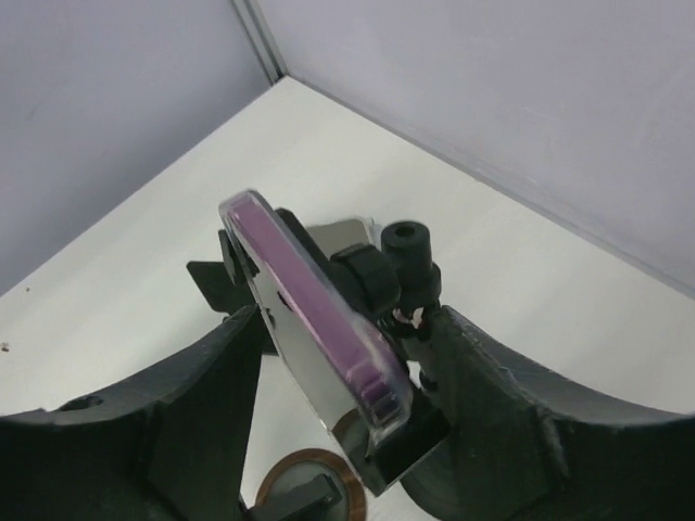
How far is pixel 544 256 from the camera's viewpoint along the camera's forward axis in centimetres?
43.8

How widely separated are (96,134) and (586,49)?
616mm

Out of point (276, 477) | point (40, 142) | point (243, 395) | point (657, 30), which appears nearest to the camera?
point (243, 395)

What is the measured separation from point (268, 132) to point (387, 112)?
0.176 meters

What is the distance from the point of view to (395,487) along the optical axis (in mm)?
366

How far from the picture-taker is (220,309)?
454 millimetres

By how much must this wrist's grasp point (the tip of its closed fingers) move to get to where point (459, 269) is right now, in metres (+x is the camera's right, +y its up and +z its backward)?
(0.110, 0.008, -0.308)

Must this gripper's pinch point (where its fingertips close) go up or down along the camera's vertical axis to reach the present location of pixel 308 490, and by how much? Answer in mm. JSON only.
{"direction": "down", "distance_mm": 156}

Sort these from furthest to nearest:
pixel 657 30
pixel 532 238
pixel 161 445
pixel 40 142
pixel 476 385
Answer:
1. pixel 40 142
2. pixel 532 238
3. pixel 657 30
4. pixel 476 385
5. pixel 161 445

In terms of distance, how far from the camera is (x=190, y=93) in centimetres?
70.7

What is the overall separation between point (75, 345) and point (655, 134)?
0.606m

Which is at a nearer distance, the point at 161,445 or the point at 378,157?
the point at 161,445

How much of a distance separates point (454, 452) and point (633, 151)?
323 mm

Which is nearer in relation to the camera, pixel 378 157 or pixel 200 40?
pixel 378 157

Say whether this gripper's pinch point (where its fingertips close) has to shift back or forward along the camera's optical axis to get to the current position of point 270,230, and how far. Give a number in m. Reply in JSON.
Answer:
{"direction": "back", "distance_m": 0.038}

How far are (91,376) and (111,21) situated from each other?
438mm

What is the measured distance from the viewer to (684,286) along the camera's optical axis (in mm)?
388

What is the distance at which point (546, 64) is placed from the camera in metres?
0.354

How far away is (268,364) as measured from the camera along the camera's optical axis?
0.460 meters

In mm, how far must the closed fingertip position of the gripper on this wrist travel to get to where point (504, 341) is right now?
295

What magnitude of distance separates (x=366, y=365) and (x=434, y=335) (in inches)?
2.03

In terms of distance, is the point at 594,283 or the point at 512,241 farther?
the point at 512,241

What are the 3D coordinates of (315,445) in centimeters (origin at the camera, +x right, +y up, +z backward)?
(-2.7, -15.9, -40.2)

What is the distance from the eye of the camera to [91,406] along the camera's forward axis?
0.236 feet

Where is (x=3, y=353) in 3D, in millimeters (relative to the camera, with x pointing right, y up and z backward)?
(-420, -114, -572)

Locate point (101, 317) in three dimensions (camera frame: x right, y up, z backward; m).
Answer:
(-0.293, -0.068, -0.559)

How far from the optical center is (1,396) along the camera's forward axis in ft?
1.756
